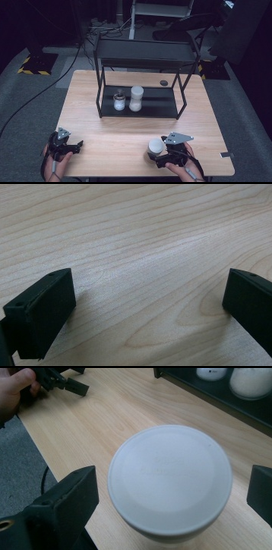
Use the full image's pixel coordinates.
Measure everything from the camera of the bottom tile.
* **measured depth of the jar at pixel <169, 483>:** 7.1 centimeters
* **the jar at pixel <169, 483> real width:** 5.5 centimeters
